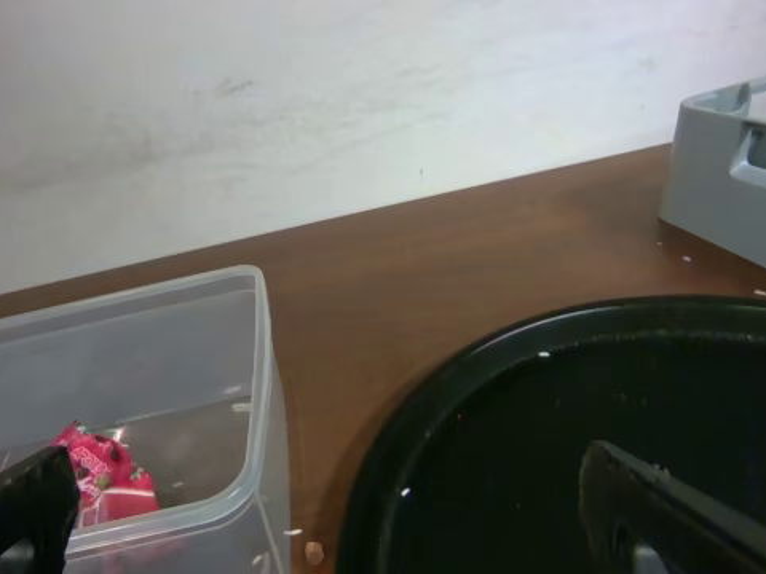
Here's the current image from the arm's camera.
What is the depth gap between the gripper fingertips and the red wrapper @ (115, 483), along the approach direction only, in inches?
Around 6.1 inches forward.

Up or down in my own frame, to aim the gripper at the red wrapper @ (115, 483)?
It's down in the gripper's frame.

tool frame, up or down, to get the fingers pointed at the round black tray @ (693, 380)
Move the gripper down.

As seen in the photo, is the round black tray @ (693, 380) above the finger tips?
Yes.

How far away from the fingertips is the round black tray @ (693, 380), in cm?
29.9 centimeters.

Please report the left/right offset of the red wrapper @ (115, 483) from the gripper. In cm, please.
It comes to 12.9 centimeters to the left.

